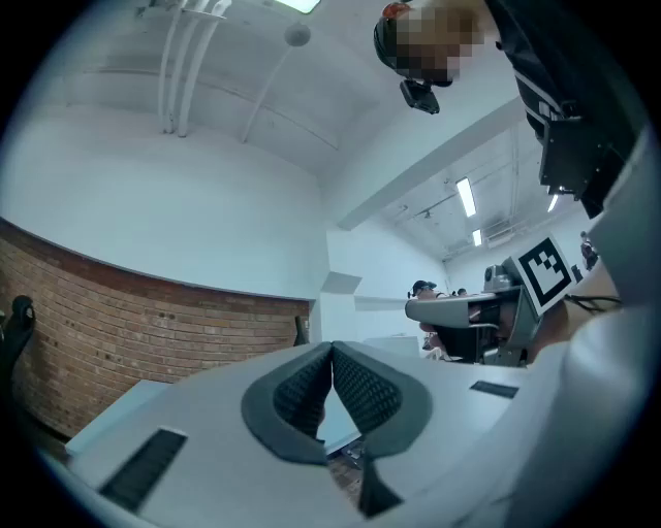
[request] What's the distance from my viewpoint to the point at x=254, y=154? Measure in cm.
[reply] 150 cm
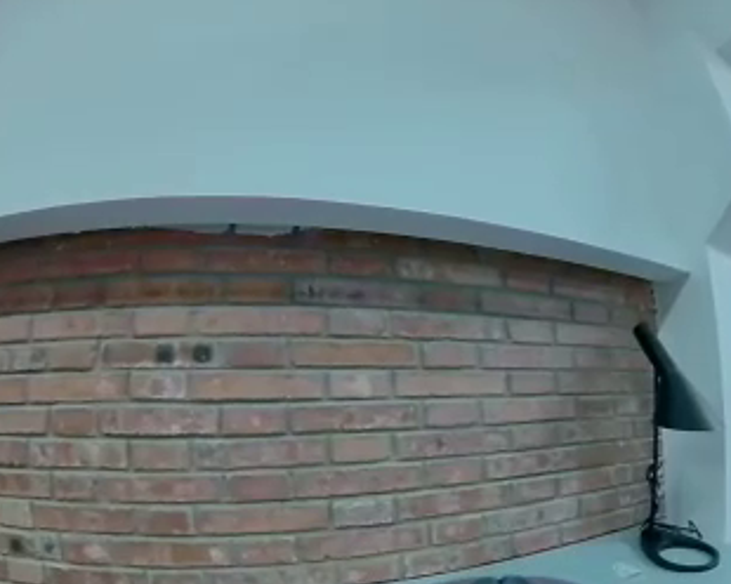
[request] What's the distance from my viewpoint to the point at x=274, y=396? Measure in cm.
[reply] 65 cm
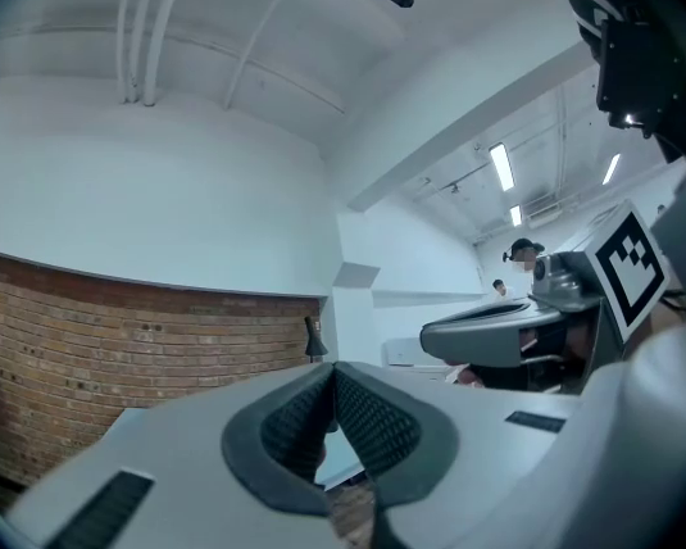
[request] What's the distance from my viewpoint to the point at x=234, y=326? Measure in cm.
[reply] 107 cm
